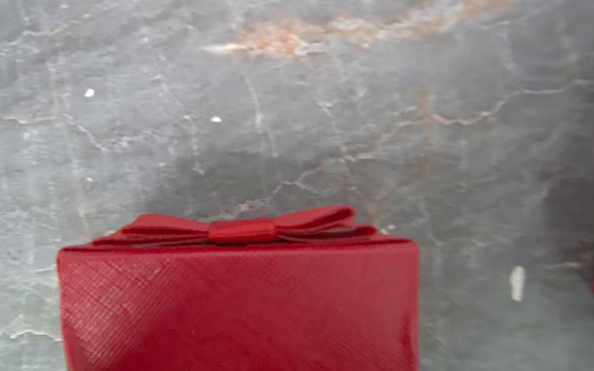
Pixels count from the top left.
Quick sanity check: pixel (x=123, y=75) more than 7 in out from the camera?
no
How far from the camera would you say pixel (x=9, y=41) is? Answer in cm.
12.6 cm
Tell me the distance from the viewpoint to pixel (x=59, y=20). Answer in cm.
12.5 cm
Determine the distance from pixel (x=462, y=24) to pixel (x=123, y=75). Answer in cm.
10.7 cm
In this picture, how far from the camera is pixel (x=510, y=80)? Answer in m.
0.116 m
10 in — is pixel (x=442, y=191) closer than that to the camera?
yes
